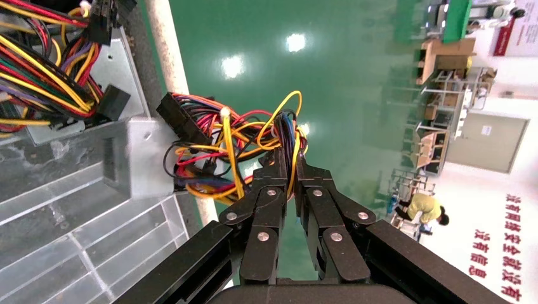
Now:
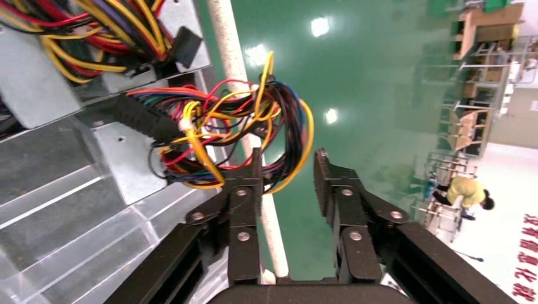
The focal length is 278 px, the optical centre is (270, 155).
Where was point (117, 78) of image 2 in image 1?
[43, 131]
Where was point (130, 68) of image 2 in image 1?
[56, 122]
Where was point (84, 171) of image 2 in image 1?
[16, 201]
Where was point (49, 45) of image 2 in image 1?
out of view
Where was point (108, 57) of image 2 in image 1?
[33, 114]
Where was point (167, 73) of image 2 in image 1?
[99, 122]
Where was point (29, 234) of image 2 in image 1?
out of view
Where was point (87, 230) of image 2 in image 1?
[16, 259]
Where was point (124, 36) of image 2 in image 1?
[43, 105]
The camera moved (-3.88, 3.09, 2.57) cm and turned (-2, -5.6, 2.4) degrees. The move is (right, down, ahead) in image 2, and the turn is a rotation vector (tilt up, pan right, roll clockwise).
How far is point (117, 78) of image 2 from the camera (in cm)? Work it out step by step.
Match in image 1: (43, 131)
Lens distortion: small
Without the rotation = (43, 131) rotated by (2, 5.6, -2.4) degrees = (84, 132)
Parallax in y = 132 - 78 = 54 px
Pixels from centre = 132 - 155 = -23 px
Depth = (focal length * move down - pixels from centre * move ahead) / parallax = (278 * 3.09 - (-23) * 2.57) / 54 = (859.02 - (-59.11)) / 54 = 918.13 / 54 = 17.0 cm
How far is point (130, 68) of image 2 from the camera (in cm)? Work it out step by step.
Match in image 1: (56, 122)
Lens distortion: small
Without the rotation = (56, 122) rotated by (2, 5.6, -2.4) degrees = (94, 123)
Parallax in y = 123 - 68 = 55 px
Pixels from centre = 123 - 155 = -32 px
Depth = (focal length * move down - pixels from centre * move ahead) / parallax = (278 * 3.09 - (-32) * 2.57) / 55 = (859.02 - (-82.24)) / 55 = 941.26 / 55 = 17.1 cm
